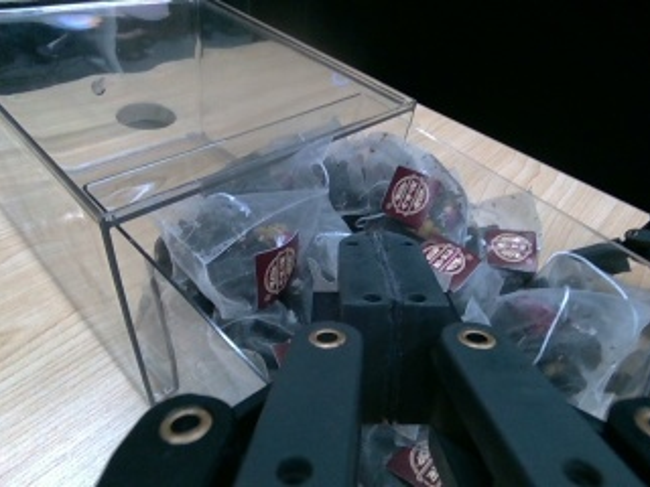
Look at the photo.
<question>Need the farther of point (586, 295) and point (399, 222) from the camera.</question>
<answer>point (399, 222)</answer>
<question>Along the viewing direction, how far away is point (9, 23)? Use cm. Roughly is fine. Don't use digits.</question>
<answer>twenty-three centimetres</answer>
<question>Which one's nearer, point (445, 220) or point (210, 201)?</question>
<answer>point (210, 201)</answer>
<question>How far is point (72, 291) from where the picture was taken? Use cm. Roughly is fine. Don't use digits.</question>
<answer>twenty-one centimetres</answer>
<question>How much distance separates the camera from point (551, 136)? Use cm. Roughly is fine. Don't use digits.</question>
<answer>seventy-eight centimetres</answer>
